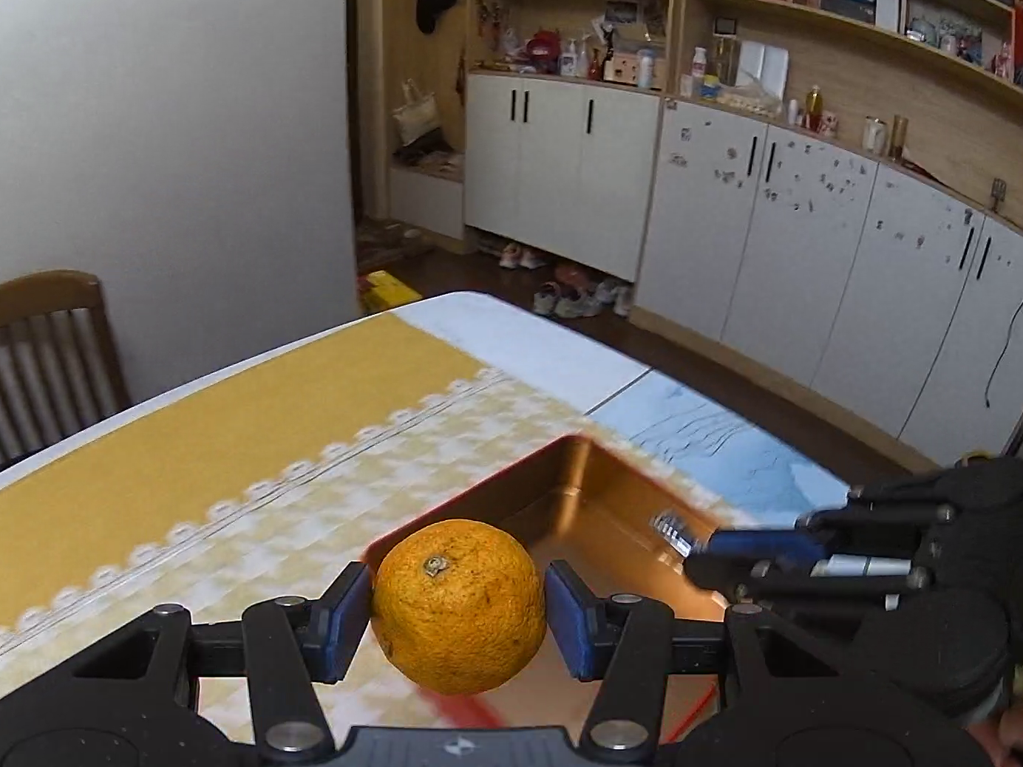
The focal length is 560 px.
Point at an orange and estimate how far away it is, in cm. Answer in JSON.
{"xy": [457, 590], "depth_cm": 13.7}
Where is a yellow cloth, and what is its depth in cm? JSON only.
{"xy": [75, 516], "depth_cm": 37.3}
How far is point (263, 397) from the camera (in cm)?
50.3
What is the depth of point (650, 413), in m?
0.506
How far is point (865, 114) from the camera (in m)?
1.325
